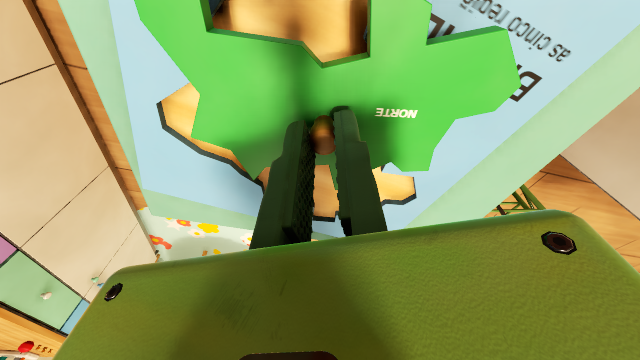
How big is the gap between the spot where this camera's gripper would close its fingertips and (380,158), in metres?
0.047

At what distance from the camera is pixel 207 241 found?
1.830m

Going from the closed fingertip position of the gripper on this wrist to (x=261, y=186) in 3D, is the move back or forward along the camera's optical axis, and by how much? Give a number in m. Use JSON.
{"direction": "forward", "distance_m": 0.108}

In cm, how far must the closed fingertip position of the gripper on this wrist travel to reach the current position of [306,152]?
3.8

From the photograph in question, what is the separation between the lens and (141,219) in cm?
164.3

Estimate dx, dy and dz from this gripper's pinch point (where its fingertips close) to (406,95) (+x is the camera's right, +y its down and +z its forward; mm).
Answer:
(45, -8, -17)

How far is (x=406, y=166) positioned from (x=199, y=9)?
5.63 inches

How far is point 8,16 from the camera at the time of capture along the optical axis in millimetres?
704

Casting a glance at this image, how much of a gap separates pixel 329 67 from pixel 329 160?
6.0 cm

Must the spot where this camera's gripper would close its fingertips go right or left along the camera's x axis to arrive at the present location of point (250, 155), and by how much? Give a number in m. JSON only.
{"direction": "left", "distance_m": 0.049}

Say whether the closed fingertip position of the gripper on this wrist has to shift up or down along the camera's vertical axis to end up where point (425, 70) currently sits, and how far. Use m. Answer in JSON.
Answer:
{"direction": "up", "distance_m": 0.018}

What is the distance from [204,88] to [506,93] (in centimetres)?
16.3

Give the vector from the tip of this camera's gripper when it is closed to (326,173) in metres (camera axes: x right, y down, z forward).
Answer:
(0.005, 0.031, 0.103)

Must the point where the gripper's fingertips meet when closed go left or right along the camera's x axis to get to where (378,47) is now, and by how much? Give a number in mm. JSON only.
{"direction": "right", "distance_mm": 25}

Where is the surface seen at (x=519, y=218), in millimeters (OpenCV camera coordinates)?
(38, 7, 43)

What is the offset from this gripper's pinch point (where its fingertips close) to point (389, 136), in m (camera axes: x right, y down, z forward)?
(0.041, 0.011, 0.001)

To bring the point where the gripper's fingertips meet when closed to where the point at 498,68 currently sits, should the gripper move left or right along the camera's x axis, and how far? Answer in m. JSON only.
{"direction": "right", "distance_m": 0.087}

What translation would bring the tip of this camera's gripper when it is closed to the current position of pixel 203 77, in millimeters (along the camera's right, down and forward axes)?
(-63, -16, -22)

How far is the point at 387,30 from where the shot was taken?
0.104 metres

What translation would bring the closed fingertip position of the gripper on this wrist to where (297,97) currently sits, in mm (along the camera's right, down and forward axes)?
(-15, -8, -15)
